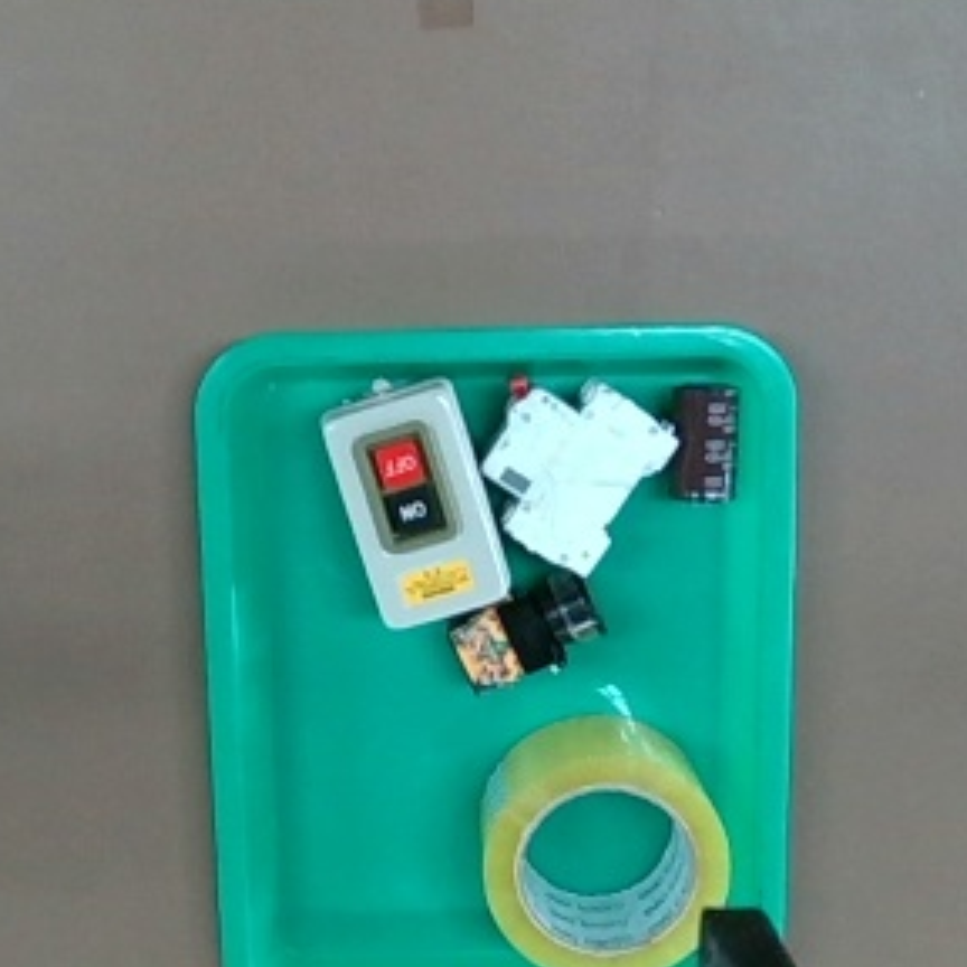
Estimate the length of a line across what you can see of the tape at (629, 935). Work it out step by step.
Actual size ≈ 10.7 cm
Edge pixels: (485, 849), (726, 849)
Apparent size = 726 - 485 = 241 px
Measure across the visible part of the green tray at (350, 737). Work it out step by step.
Actual size ≈ 26.5 cm
Edge pixels: (209, 678), (790, 678)
Apparent size = 790 - 209 = 581 px
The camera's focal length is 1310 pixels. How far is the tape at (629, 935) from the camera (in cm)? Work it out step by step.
Depth = focal length * actual size / apparent size = 1310 * 10.7 / 241 = 58.2 cm
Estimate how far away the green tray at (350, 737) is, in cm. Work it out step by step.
Depth = focal length * actual size / apparent size = 1310 * 26.5 / 581 = 59.8 cm
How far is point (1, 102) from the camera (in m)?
0.57
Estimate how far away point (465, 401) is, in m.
0.58
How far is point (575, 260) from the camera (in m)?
0.58
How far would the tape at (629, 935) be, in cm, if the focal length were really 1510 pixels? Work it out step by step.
Depth = focal length * actual size / apparent size = 1510 * 10.7 / 241 = 67.0 cm
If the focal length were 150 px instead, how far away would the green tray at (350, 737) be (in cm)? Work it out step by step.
Depth = focal length * actual size / apparent size = 150 * 26.5 / 581 = 6.8 cm
